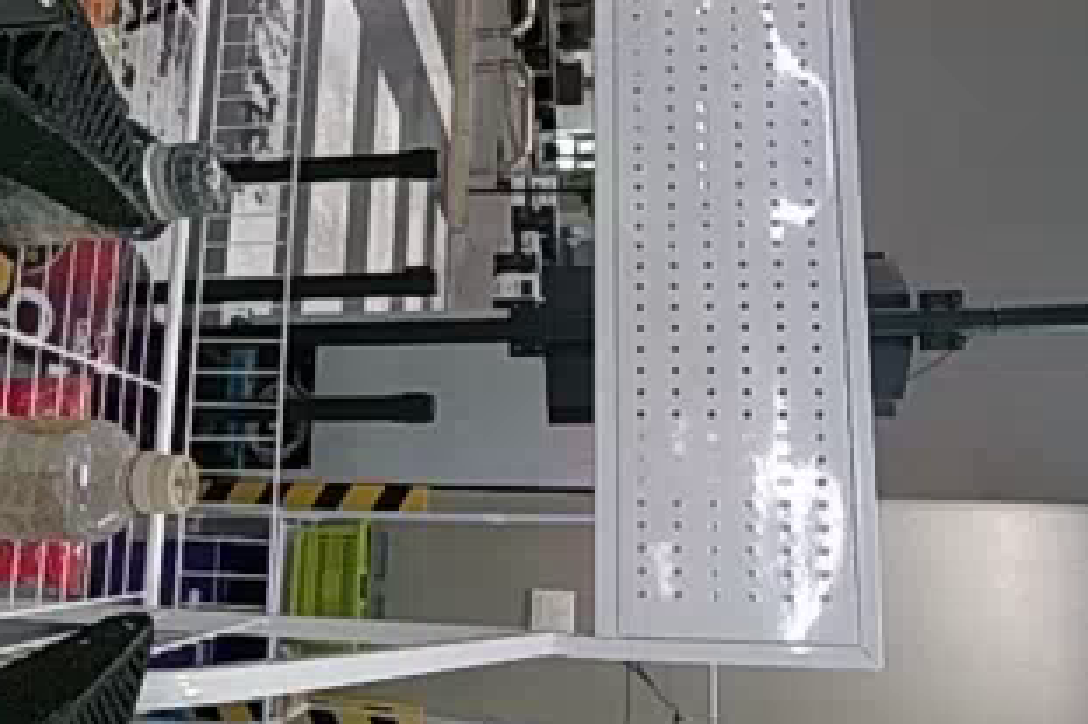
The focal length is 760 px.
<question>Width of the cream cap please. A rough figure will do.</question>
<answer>0.03 m, roughly.</answer>
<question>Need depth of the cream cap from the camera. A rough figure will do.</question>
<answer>Roughly 0.37 m.</answer>
